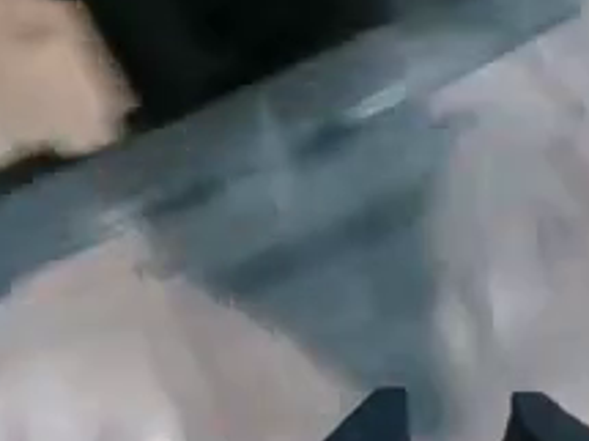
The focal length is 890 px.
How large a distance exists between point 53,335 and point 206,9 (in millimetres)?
172

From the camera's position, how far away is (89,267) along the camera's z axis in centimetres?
32.6

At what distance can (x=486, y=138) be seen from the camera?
303 millimetres

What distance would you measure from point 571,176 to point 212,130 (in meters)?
0.15

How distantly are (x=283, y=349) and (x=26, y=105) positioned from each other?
172mm

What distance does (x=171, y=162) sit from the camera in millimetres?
183

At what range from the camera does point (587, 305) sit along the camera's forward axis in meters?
0.26

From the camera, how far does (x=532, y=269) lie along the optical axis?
271 millimetres

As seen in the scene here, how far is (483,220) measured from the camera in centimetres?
28.6

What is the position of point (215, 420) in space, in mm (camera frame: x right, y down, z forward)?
(-24, 63, 278)

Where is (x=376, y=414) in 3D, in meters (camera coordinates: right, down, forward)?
(0.009, 0.022, 0.097)

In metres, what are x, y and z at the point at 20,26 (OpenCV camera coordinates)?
(-0.121, -0.086, 0.415)

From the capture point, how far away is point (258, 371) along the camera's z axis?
11.14 inches

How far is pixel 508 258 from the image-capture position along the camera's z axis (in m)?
0.28

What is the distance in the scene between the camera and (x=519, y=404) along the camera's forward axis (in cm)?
10.0

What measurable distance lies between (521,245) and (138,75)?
141mm
